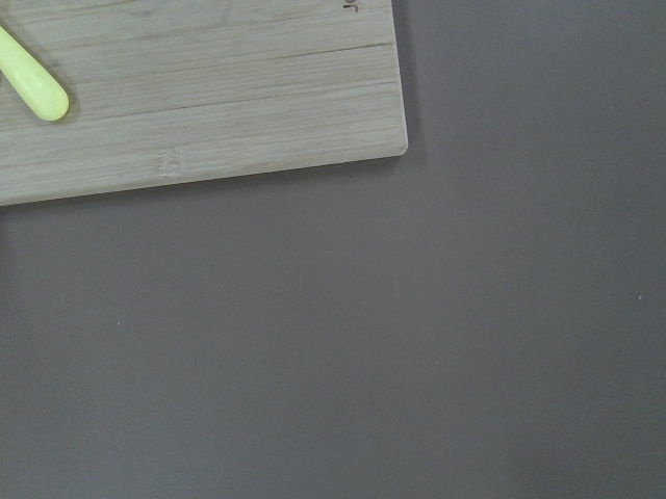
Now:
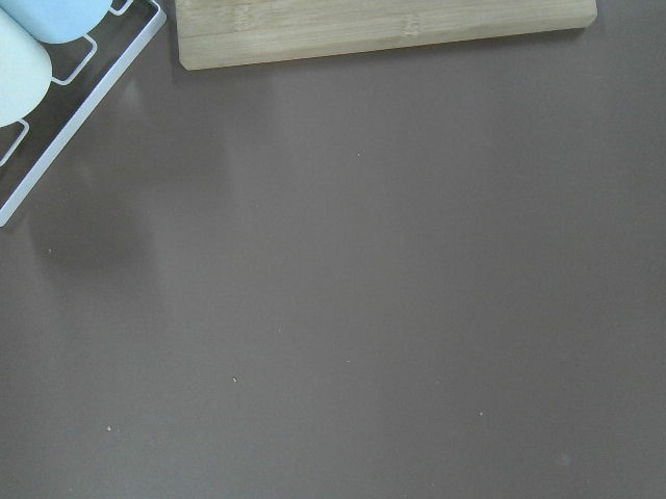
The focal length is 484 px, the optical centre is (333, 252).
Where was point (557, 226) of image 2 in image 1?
[366, 407]
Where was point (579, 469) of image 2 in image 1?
out of view
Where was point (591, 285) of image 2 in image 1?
[409, 478]
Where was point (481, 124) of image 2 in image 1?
[270, 281]
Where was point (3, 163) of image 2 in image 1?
out of view
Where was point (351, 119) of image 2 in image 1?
[106, 277]
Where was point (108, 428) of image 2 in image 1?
out of view
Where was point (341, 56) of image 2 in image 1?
[91, 197]
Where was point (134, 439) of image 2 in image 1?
out of view
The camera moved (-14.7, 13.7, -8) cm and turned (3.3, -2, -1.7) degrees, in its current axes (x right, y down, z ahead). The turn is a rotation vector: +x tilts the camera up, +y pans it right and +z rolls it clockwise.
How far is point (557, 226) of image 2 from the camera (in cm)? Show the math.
Same point in image 1: (366, 407)
Lens distortion: small
With the camera's turn undone = (366, 407) rotated by (-3.3, 2, 1.7) degrees = (379, 440)
Shift in y = 440 - 226 = 214 px
Pixels from centre = 440 - 252 = 188 px
Depth = (focal length * move down - pixels from centre * move ahead) / shift = (484 * 13.7 - 188 * (-8)) / 214 = (6630.8 - (-1504)) / 214 = 8134.8 / 214 = 38.0 cm
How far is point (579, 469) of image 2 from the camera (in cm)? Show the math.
Same point in image 1: out of view, so can't triangulate
Depth: about 37.2 cm
